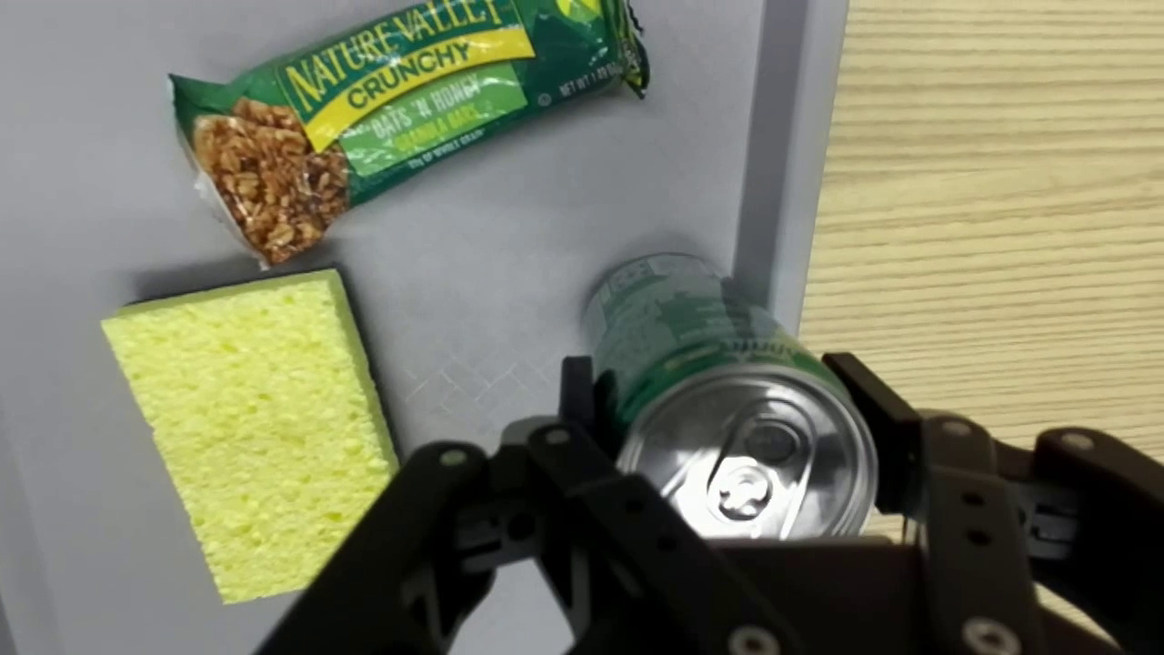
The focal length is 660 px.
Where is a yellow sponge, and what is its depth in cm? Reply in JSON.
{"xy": [259, 437], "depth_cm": 21.6}
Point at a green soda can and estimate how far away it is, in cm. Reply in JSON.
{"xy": [668, 319], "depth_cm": 15.8}
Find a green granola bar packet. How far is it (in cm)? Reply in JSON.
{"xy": [410, 101], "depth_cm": 18.1}
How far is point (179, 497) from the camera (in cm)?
24.3
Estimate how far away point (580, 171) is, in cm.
21.5
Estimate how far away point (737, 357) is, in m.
0.134
